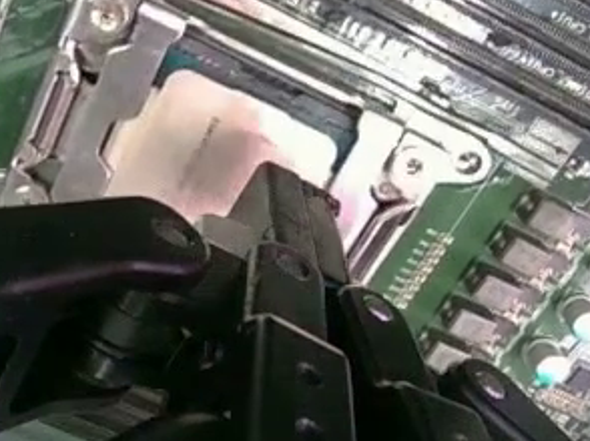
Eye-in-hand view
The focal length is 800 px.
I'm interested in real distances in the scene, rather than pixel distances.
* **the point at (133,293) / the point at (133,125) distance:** 65 mm
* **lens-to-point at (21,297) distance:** 88 mm
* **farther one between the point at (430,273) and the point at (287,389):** the point at (430,273)
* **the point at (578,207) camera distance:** 185 mm
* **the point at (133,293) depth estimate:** 107 mm
